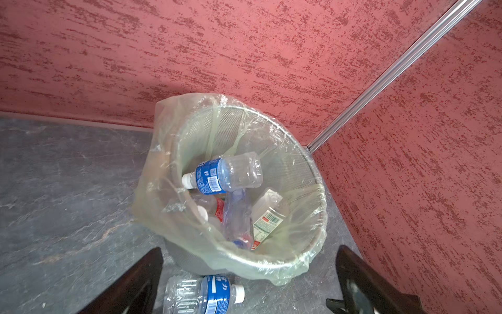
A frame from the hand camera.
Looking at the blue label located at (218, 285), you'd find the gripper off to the right in this shot.
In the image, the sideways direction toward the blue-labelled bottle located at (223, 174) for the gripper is left.
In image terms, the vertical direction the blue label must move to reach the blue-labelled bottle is up.
